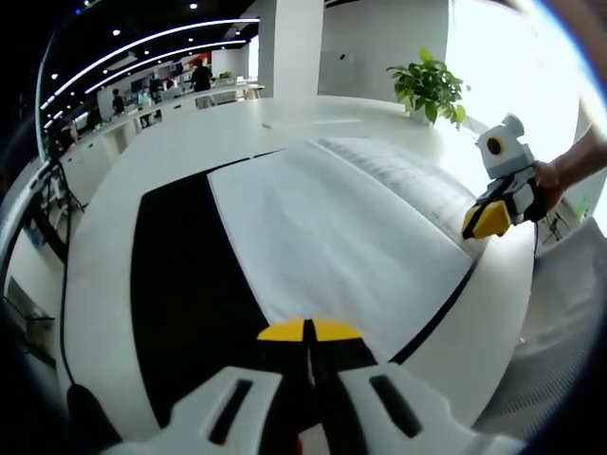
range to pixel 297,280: 5.6 inches.
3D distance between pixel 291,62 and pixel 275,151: 107.0 inches.
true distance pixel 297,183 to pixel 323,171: 1.7 inches.
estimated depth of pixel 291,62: 79.4 inches.
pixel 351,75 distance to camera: 94.1 inches.
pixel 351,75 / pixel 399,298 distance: 132.7 inches.
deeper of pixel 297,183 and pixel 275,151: Pixel 275,151.
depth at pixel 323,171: 10.0 inches.
